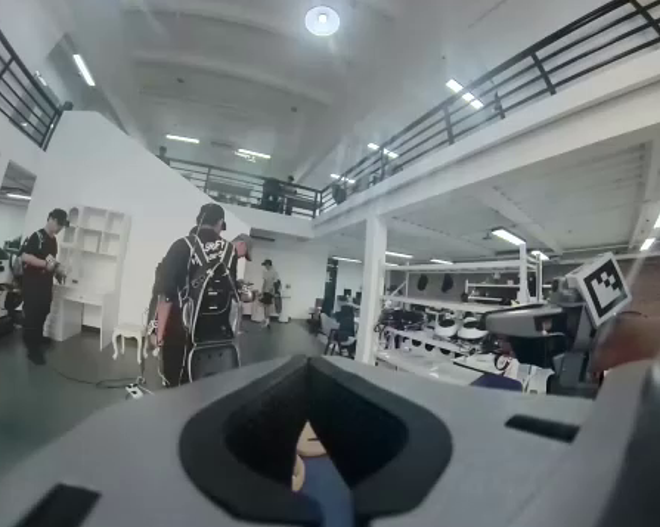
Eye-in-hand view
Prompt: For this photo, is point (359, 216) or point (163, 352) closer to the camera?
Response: point (163, 352)

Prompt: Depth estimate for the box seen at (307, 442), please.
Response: approximately 0.66 m

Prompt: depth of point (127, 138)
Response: approximately 2.36 m

